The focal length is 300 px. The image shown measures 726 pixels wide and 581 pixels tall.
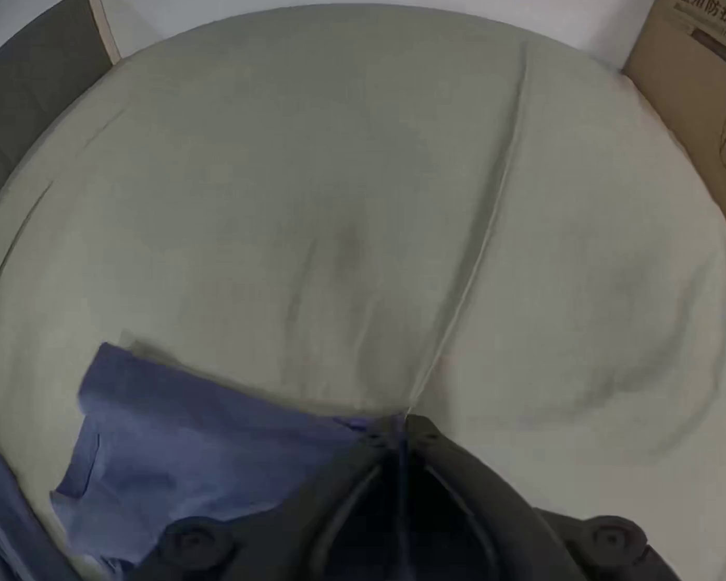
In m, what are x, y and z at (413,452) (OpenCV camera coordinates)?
(0.014, 0.050, 0.081)

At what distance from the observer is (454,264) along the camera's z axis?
0.146 metres

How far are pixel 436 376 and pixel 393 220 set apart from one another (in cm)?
8.5

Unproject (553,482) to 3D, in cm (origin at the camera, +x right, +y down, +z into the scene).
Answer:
(8.4, 8.8, 9.7)

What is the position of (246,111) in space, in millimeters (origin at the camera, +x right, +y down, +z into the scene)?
(-106, -156, 221)

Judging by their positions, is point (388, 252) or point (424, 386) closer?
point (424, 386)

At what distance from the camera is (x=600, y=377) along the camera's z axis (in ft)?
0.380

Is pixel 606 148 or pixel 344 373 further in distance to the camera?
pixel 606 148

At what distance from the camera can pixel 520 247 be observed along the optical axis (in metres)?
0.150

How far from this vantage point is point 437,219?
0.520ft

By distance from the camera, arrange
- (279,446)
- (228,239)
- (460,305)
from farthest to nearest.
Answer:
(228,239), (460,305), (279,446)

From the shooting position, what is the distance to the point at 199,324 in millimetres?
136

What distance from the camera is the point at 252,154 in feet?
0.625

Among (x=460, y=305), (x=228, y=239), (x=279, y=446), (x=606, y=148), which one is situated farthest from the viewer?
(x=606, y=148)

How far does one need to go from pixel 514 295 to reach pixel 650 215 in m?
0.183

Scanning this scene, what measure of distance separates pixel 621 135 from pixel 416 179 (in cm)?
29.1

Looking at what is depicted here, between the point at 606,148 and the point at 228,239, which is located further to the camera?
the point at 606,148

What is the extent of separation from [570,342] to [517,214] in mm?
83

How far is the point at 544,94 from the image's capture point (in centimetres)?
24.5

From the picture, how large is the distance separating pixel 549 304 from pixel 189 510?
0.207m

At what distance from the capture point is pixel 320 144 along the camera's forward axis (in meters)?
0.191

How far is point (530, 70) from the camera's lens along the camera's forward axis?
0.278 metres

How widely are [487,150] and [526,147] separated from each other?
4.0 cm
